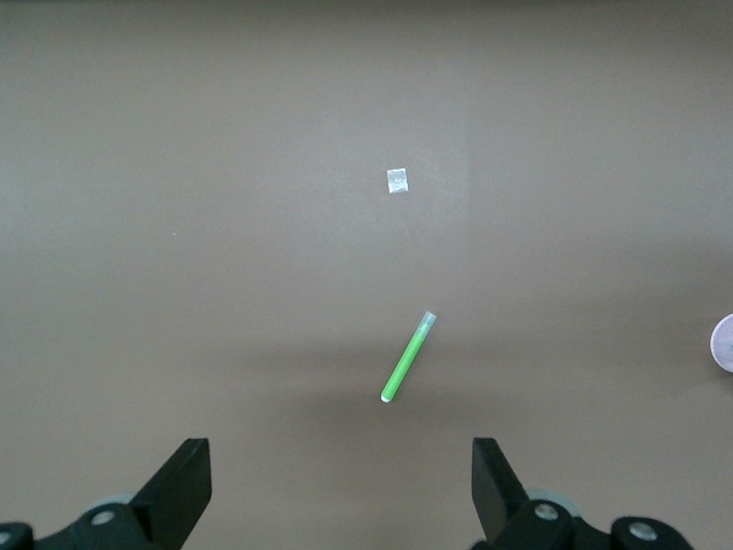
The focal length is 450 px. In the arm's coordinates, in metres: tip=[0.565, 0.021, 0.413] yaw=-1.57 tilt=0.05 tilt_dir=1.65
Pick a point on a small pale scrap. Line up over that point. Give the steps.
Small pale scrap: at (395, 177)
Going straight down, the gripper lands at: (378, 298)
Gap right in the image ≈ 0.024 m
Gap up in the image ≈ 0.155 m
Image right, in the arm's axes = (cos(yaw), sin(yaw)) = (cos(-1.57), sin(-1.57)) = (0.001, -1.000)
Image up, in the arm's axes = (-sin(yaw), cos(yaw)) = (1.000, 0.001)
Move = gap right × image right + gap up × image up = 0.024 × (0.001, -1.000) + 0.155 × (1.000, 0.001) = (0.155, -0.024) m
Target = tip + move = (0.565, 0.021) + (0.155, -0.024) = (0.720, -0.003) m
Distance to move = √(0.155² + (-0.024)²) = 0.157 m
Lined up before the move (within 0.02 m)? 0.157 ≥ 0.02, so no
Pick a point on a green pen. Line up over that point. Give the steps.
Green pen: at (416, 343)
Going straight down, the gripper lands at: (378, 298)
Gap right in the image ≈ 0.048 m
Gap up in the image ≈ -0.056 m
Image right, in the arm's axes = (cos(yaw), sin(yaw)) = (cos(-1.57), sin(-1.57)) = (0.001, -1.000)
Image up, in the arm's axes = (-sin(yaw), cos(yaw)) = (1.000, 0.001)
Move = gap right × image right + gap up × image up = 0.048 × (0.001, -1.000) + (-0.056) × (1.000, 0.001) = (-0.056, -0.048) m
Target = tip + move = (0.565, 0.021) + (-0.056, -0.048) = (0.509, -0.027) m
Distance to move = √((-0.056)² + (-0.048)²) = 0.074 m
Lined up before the move (within 0.02 m)? 0.074 ≥ 0.02, so no
